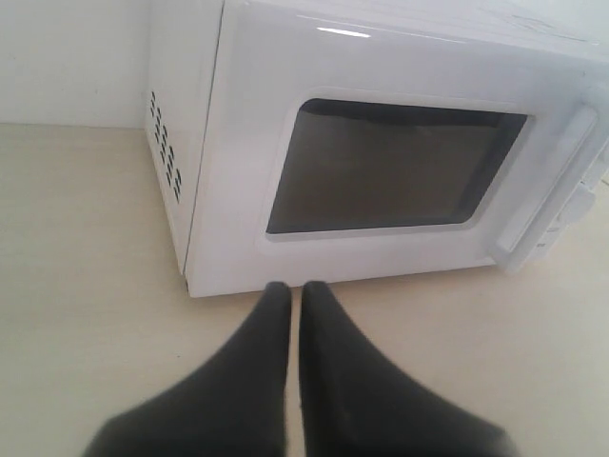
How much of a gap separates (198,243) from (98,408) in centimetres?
12.0

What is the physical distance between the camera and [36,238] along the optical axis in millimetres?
408

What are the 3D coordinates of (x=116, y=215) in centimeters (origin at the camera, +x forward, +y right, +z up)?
(45.0, -17.8, -0.8)

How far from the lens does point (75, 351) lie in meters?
0.324

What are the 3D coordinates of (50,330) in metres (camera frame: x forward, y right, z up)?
(0.335, -0.178, -0.087)

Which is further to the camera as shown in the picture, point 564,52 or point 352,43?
point 564,52

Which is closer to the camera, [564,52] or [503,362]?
[564,52]

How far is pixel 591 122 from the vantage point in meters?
0.392

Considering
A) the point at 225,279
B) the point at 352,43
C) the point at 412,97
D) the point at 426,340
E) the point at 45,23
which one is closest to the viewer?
the point at 352,43

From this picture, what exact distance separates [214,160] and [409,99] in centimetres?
13.8

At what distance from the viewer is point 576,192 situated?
1.520ft

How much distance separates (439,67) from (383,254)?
0.579ft

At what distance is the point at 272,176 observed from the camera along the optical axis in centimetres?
32.5

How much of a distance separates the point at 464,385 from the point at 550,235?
8.54 inches

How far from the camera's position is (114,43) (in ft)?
1.734

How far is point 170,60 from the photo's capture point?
1.345 feet

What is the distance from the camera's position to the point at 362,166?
1.159 ft

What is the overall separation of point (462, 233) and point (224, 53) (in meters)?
0.290

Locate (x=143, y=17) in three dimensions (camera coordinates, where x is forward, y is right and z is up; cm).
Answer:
(52.2, -17.6, 20.9)

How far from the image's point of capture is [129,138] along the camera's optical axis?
22.46 inches

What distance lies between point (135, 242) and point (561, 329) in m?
0.426

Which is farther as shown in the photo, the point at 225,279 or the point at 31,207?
the point at 31,207

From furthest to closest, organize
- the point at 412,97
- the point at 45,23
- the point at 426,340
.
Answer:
the point at 45,23
the point at 426,340
the point at 412,97
